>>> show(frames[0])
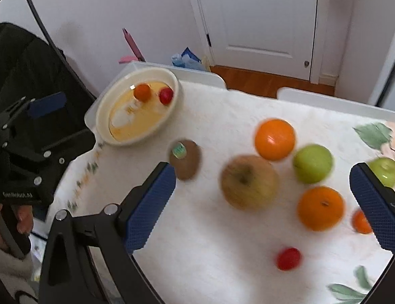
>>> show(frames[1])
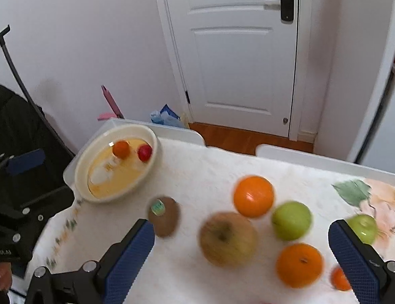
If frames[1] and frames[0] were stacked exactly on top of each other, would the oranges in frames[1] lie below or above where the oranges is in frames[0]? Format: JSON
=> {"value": "below"}
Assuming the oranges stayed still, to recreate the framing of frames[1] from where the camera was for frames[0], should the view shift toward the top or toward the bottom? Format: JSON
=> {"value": "toward the top"}
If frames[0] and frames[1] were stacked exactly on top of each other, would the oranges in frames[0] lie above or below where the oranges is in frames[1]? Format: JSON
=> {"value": "above"}
